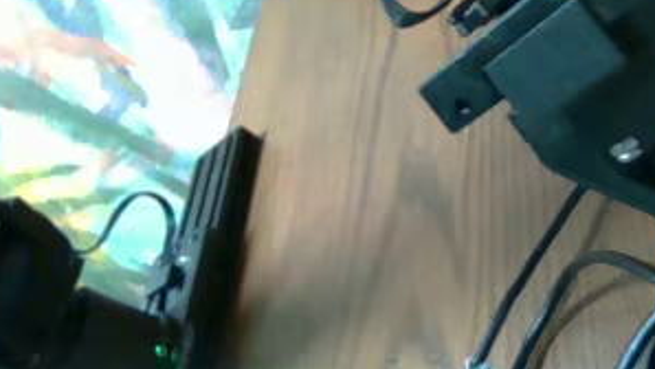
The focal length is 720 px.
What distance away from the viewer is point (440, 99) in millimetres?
149

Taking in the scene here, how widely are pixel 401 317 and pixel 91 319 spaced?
186 millimetres

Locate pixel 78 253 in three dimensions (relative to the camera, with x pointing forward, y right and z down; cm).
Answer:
(43.8, -14.2, 4.0)

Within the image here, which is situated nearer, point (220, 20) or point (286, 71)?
point (286, 71)

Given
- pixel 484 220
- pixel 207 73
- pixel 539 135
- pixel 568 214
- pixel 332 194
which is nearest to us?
pixel 539 135

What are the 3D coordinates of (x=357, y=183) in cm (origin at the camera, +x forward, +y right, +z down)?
(44.4, 2.0, -0.1)

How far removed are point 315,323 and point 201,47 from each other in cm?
70.8

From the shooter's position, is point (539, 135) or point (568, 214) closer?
point (539, 135)

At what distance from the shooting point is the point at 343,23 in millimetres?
591

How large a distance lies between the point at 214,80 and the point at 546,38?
0.984m

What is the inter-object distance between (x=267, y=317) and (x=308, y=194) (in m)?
0.087

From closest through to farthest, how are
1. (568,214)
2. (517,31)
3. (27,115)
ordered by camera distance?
(517,31) < (568,214) < (27,115)

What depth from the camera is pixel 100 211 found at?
1394 mm

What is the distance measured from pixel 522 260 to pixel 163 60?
2.800ft

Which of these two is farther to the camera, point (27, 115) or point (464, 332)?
point (27, 115)

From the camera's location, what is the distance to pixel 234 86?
42.80 inches

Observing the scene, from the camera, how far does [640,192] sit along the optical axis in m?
0.161

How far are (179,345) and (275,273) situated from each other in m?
0.074

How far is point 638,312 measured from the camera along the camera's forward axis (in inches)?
9.59

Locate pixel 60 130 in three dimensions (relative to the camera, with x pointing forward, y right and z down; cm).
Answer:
(122.7, -42.5, -8.7)

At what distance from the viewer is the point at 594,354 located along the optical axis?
0.250 meters

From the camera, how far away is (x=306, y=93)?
0.576m

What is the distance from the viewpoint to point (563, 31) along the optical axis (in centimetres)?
12.4
